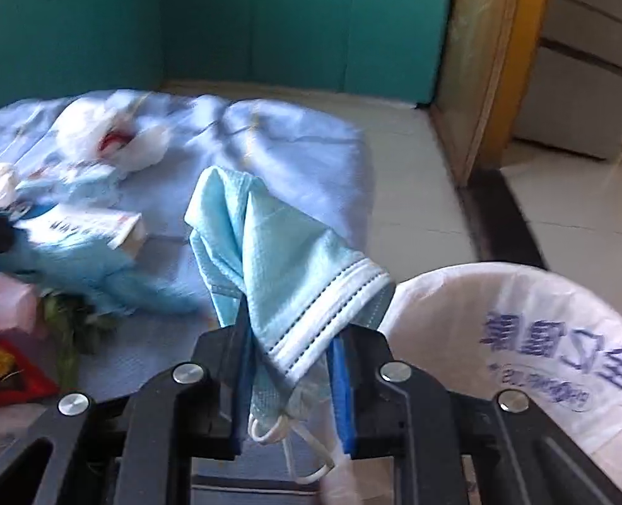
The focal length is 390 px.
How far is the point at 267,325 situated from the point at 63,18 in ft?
4.092

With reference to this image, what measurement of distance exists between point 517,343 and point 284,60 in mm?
1616

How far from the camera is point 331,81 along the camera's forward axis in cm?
164.6

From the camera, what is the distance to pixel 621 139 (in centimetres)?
146.1

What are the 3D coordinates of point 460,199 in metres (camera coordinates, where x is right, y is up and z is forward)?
(0.498, 0.166, 1.221)

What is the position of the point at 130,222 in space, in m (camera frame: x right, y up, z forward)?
(-0.124, 0.018, 0.246)

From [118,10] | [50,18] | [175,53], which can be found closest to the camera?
[50,18]

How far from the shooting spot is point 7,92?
28.03 inches

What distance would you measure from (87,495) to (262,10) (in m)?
1.759

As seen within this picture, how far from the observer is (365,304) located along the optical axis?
0.336 feet

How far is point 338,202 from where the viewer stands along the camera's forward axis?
0.322 metres

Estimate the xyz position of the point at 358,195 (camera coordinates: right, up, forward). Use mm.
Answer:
(42, 50, 339)

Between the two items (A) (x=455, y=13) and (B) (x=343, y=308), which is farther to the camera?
(A) (x=455, y=13)

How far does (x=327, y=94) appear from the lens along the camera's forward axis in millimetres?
1694

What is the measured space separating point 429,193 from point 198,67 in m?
1.220

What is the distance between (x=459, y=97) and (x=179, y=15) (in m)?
1.275

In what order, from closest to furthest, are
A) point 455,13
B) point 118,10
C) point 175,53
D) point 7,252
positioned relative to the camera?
point 7,252, point 118,10, point 455,13, point 175,53

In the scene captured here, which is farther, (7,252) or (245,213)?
(7,252)

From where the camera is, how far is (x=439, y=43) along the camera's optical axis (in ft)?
4.798

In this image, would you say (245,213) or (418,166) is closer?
(245,213)

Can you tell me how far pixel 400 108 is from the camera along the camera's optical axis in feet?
5.561

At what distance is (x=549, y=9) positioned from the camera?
1.130 metres
